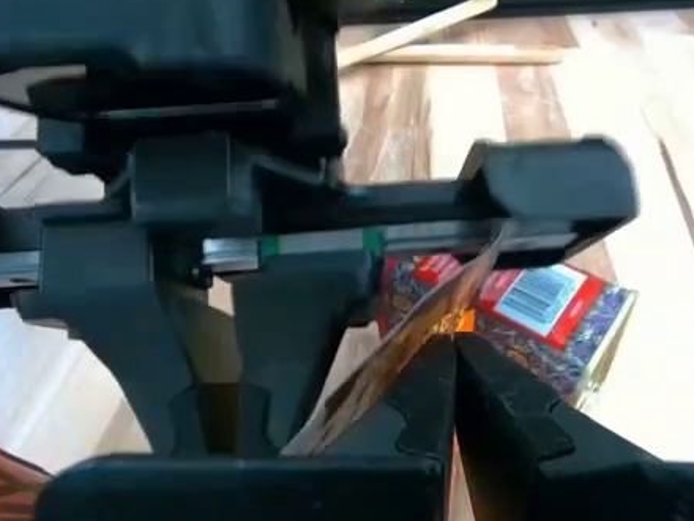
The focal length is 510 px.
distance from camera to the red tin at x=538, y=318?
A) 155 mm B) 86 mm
A
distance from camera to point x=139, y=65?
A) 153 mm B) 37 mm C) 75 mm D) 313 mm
C
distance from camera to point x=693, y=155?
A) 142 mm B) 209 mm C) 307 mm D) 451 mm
C
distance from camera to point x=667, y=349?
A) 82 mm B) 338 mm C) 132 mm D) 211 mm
D
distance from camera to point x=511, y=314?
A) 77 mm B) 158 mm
B
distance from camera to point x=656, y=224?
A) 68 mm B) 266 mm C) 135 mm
B
